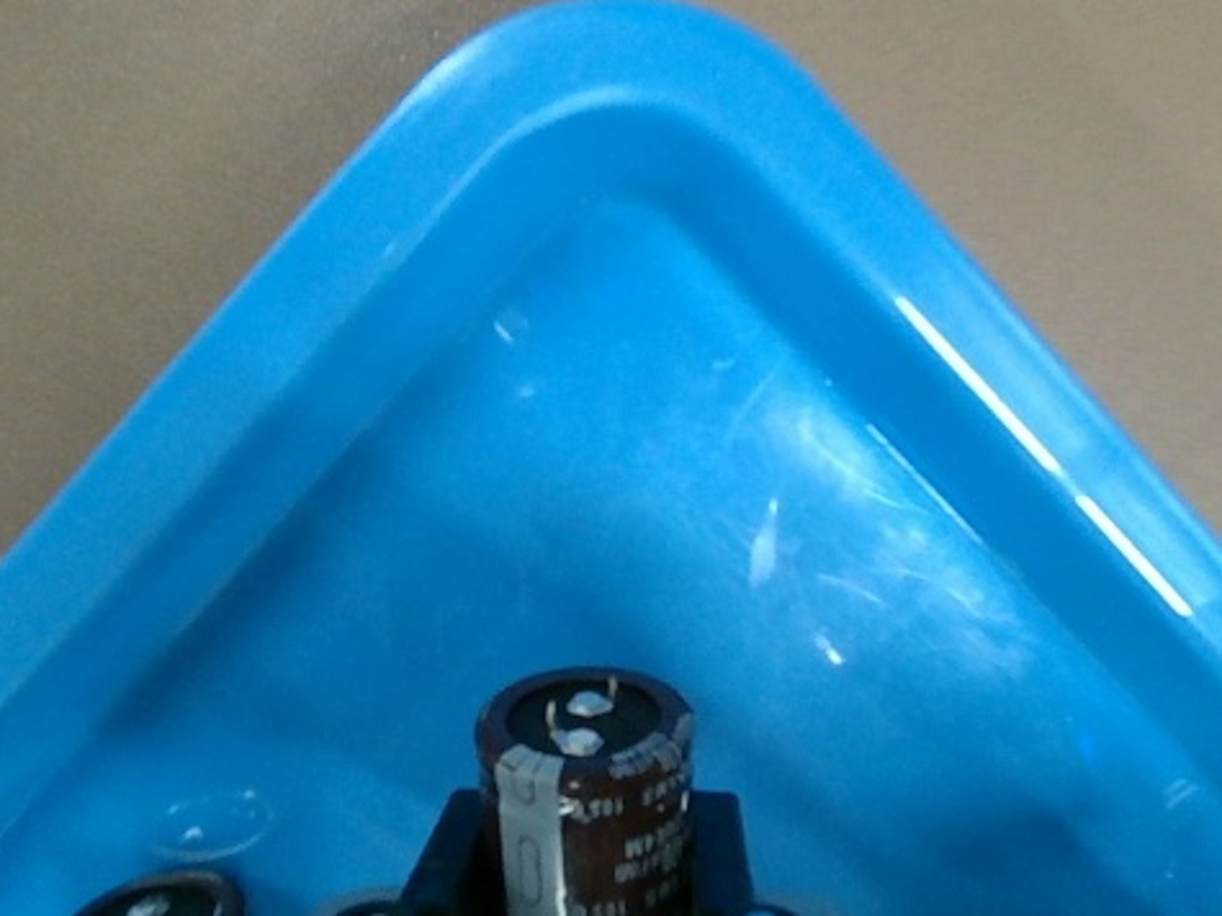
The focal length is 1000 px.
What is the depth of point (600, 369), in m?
0.165
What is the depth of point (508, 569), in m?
0.172
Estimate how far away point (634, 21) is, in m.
0.125
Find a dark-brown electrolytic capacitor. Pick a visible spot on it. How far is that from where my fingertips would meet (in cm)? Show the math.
Where the fingertips would meet: pixel (591, 884), depth ~ 16.4 cm
Dark-brown electrolytic capacitor: pixel (598, 896), depth ~ 12.7 cm
Forward = object depth - fingertip depth = 12.7 - 16.4 = -3.7 cm
Right of the fingertips ~ 0.3 cm
Down from the fingertips ~ -1.3 cm
Distance = sqrt(forward**2 + right**2 + down**2) = sqrt((-3.7)**2 + 0.3**2 + (-1.3)**2) = 3.9 cm
